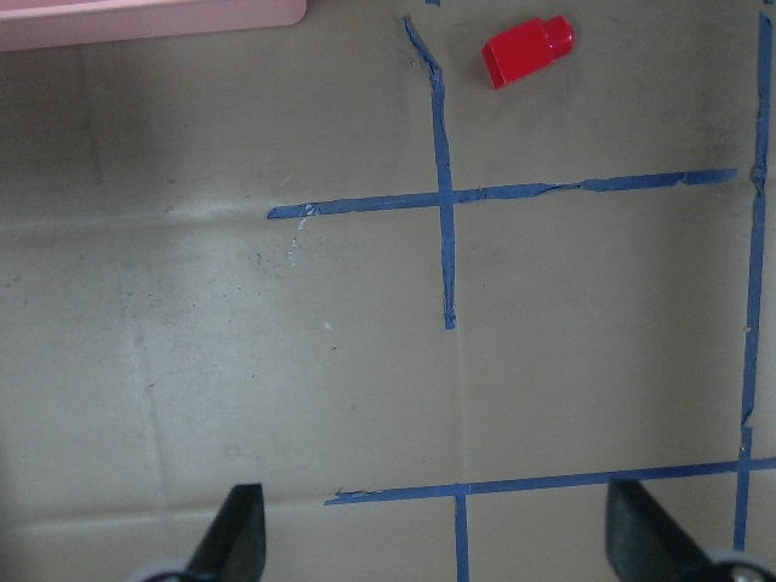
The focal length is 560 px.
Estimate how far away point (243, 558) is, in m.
0.125
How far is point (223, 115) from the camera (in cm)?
40.8
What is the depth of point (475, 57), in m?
0.404
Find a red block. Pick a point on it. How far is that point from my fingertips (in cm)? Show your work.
Where the fingertips would meet: pixel (431, 494), depth ≈ 16.0 cm
Red block: pixel (529, 47), depth ≈ 37.3 cm
Forward = object depth − fingertip depth = 37.3 − 16.0 = 21.3 cm
Right of the fingertips ≈ 8.0 cm
Down from the fingertips ≈ -21.9 cm
Total distance = √(forward² + right² + down²) = √(21.3² + 8.0² + (-21.9)²) = 31.6 cm
